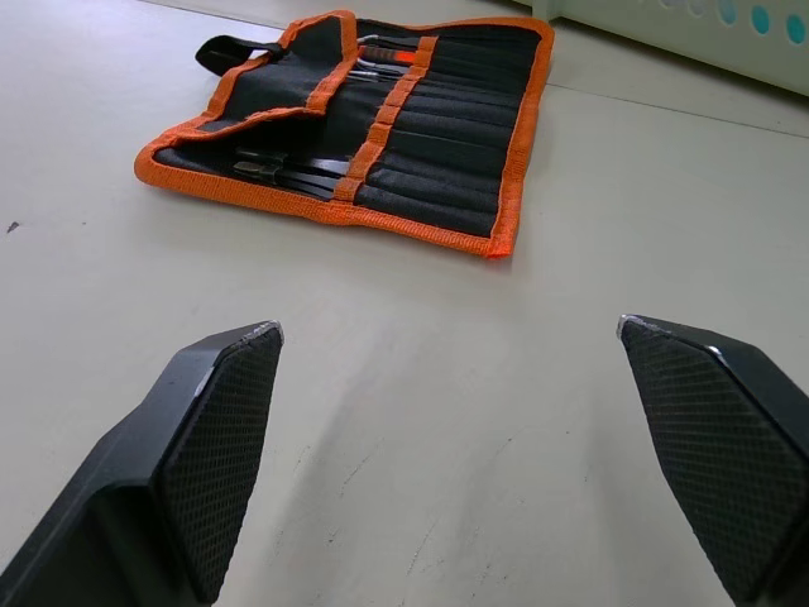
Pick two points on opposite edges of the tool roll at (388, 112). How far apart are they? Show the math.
True span ≈ 14.9 cm
Opposite edges: (221, 78), (532, 142)
Apparent span = √((532 − 221)² + (142 − 78)²) = 318 px
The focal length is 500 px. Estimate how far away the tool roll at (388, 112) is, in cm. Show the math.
Distance = focal length × true span / apparent span = 500 × 14.9 / 318 = 23.4 cm
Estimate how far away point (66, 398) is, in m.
0.135
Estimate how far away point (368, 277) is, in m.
0.168
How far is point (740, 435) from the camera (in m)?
0.066
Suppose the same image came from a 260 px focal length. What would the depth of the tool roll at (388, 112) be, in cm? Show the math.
Distance = focal length × true span / apparent span = 260 × 14.9 / 318 = 12.2 cm
